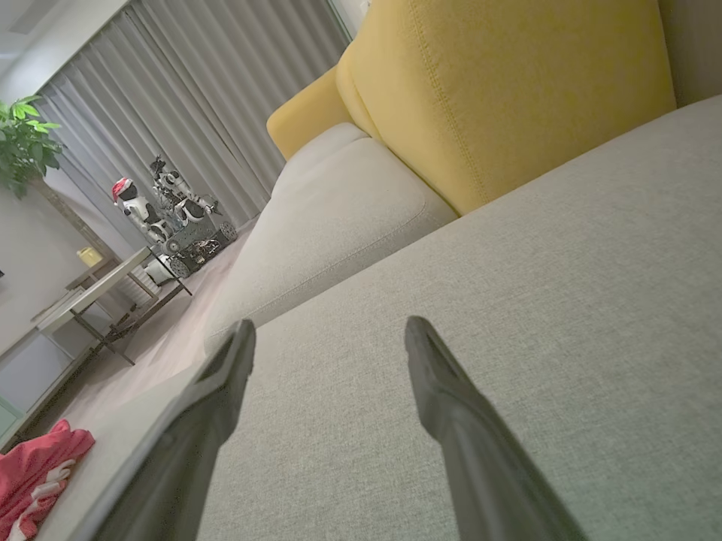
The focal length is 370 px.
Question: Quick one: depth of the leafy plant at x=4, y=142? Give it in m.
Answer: 2.586 metres

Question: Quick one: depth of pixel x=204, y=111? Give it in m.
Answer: 3.447 metres

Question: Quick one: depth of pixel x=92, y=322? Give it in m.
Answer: 2.557 metres

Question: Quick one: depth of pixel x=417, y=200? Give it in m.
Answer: 0.690 metres

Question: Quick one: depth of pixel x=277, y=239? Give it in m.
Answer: 0.879 metres

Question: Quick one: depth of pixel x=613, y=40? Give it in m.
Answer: 0.497 metres

